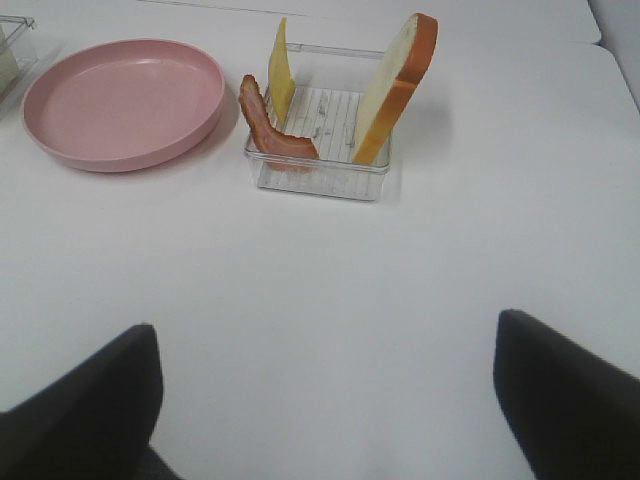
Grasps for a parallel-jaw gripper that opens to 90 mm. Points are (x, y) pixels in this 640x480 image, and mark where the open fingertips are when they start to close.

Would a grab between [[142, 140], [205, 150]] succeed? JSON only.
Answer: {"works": false, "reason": "off_balance"}

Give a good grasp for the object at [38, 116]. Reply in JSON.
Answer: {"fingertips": [[173, 112], [238, 127]]}

